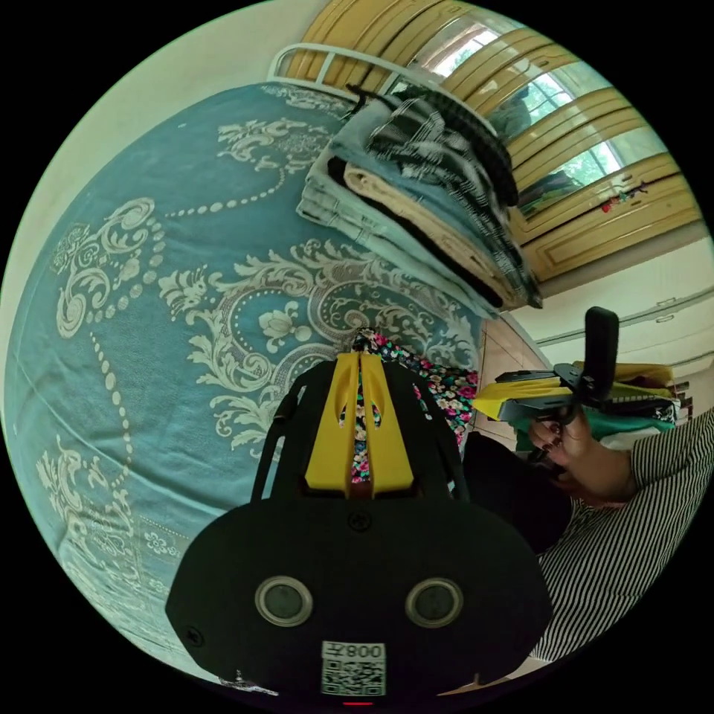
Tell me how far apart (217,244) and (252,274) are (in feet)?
0.25

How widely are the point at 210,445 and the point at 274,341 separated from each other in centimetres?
14.6

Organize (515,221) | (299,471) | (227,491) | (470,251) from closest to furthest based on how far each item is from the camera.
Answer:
(299,471) → (227,491) → (470,251) → (515,221)

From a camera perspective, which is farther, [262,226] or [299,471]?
[262,226]

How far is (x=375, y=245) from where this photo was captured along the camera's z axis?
0.990 feet

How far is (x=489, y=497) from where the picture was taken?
293 millimetres

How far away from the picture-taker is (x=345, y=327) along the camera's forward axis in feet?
0.90

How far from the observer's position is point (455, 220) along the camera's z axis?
23.5 cm

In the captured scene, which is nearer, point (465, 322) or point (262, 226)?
point (262, 226)

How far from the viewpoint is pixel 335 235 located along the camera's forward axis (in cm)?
29.0

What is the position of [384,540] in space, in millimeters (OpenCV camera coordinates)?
(7, 46, 42)

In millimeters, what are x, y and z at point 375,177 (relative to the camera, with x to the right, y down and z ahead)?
(20, -242, 207)

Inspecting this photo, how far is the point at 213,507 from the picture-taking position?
17.8 centimetres

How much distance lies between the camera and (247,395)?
0.718 ft

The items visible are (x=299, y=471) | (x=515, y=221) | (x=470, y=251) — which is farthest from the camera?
(x=515, y=221)

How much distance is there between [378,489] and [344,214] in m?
0.34

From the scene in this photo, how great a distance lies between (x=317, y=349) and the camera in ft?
0.85

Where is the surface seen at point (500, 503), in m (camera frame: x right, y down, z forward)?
(0.261, 0.259, 0.279)

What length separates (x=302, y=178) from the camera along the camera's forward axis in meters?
0.28

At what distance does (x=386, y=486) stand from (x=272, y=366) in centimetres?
21.0

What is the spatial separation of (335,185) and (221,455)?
38.5 cm

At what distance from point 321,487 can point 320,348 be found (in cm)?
21.2

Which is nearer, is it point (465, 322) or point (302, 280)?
point (302, 280)
